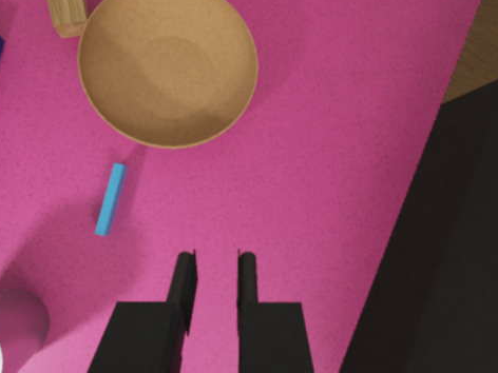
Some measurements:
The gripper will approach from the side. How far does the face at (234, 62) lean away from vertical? about 57 degrees
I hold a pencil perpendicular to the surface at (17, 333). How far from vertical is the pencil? about 89 degrees
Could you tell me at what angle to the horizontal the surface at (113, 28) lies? about 40 degrees
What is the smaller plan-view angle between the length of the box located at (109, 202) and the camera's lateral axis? about 77 degrees
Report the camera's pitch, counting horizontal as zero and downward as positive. about 79 degrees
